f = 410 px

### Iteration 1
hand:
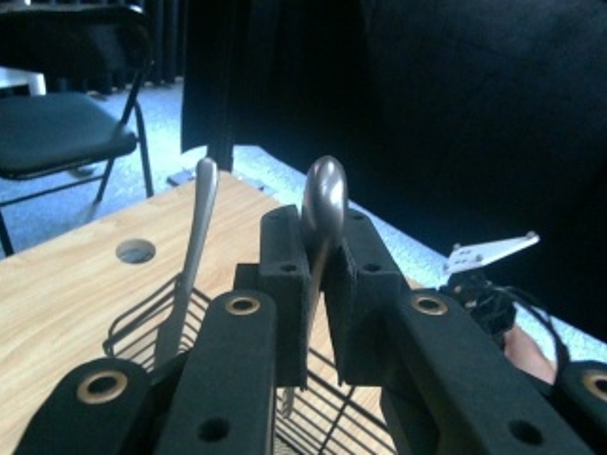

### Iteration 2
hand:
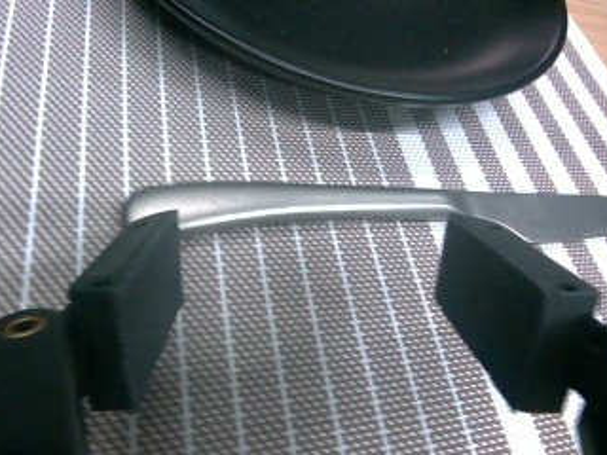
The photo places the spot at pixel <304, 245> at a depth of 13 centimetres.
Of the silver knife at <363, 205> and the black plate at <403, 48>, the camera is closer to the silver knife.
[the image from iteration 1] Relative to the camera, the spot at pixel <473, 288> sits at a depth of 43 centimetres.
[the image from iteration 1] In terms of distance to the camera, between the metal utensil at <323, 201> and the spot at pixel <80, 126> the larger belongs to the spot at pixel <80, 126>.
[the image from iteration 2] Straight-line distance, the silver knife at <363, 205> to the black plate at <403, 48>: 8 centimetres.
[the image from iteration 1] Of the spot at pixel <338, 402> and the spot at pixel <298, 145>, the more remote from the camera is the spot at pixel <298, 145>.
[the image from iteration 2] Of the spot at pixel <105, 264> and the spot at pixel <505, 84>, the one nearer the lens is the spot at pixel <105, 264>.
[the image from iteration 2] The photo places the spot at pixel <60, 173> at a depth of 12 centimetres.
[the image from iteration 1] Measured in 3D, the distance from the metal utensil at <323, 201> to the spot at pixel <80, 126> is 119 centimetres.
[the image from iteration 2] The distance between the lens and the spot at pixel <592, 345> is 7 centimetres.
